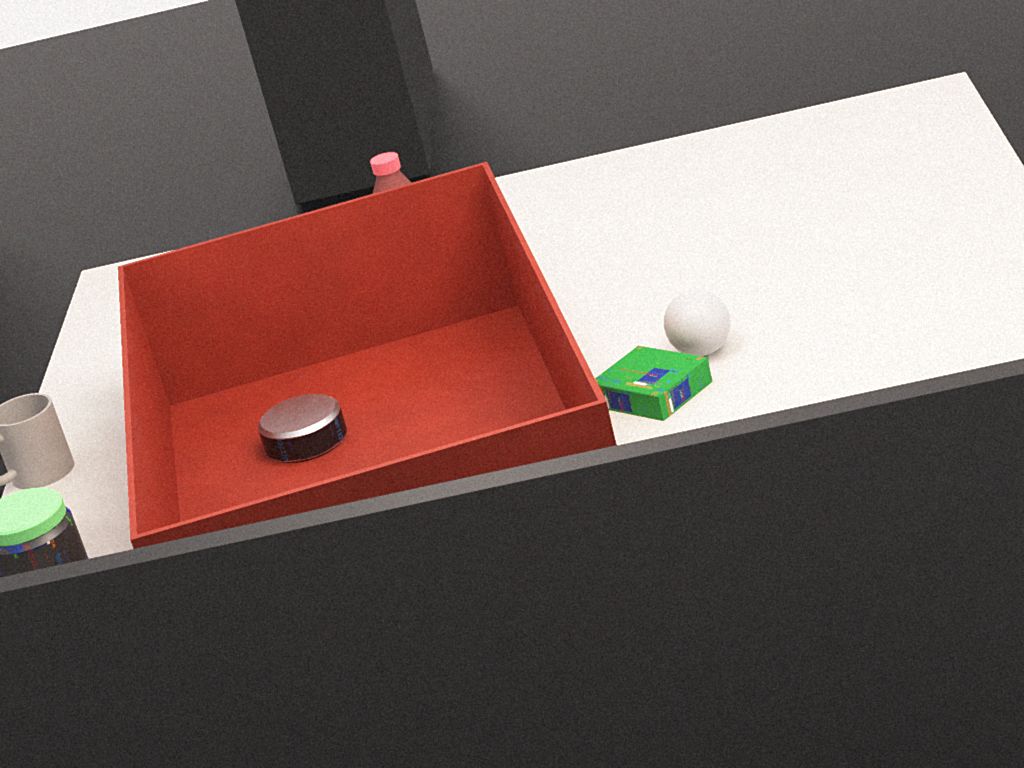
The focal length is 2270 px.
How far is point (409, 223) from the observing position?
239.3 cm

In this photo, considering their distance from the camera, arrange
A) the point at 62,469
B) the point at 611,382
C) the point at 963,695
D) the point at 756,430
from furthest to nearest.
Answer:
the point at 62,469
the point at 611,382
the point at 963,695
the point at 756,430

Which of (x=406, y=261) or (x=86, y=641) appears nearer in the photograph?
(x=86, y=641)

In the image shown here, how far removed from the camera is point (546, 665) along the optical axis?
1.513 m

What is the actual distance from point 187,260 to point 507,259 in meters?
0.337

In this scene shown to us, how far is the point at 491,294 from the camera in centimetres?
244.3

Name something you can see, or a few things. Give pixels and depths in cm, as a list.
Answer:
- box (653, 382): 217.0 cm
- ball (697, 322): 221.6 cm

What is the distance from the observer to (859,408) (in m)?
1.432

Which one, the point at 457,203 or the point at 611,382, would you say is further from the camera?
the point at 457,203

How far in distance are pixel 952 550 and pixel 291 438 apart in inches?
35.60

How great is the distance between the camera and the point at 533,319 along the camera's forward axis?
90.34 inches

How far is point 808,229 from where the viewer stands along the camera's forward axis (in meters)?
2.463

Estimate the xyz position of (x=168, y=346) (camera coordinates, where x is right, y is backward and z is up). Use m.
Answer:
(-0.363, -2.403, 0.040)

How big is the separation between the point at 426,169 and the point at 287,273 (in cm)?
248.6

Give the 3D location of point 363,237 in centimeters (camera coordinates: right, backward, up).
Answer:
(-15.6, -239.0, 15.4)

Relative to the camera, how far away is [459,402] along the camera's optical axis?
2.282 metres

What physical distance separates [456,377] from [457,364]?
0.097 feet

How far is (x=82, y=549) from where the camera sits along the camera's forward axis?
2.035 m
